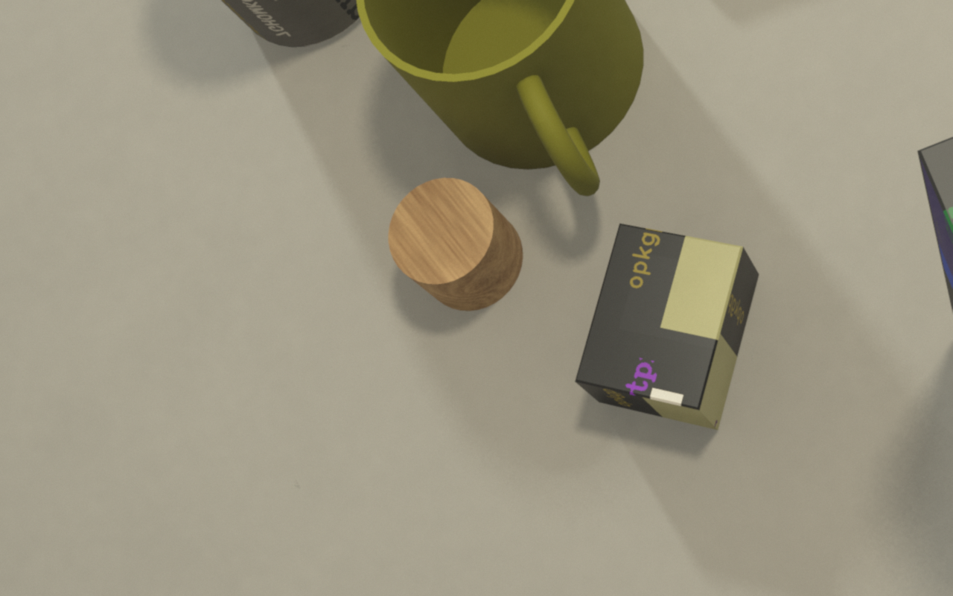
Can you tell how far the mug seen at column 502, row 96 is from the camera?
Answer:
Roughly 608 millimeters.
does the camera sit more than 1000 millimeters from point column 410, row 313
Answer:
No.
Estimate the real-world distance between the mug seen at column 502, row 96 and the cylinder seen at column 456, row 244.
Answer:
Roughly 63 millimeters.
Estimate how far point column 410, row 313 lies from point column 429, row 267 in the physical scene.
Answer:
Roughly 45 millimeters.
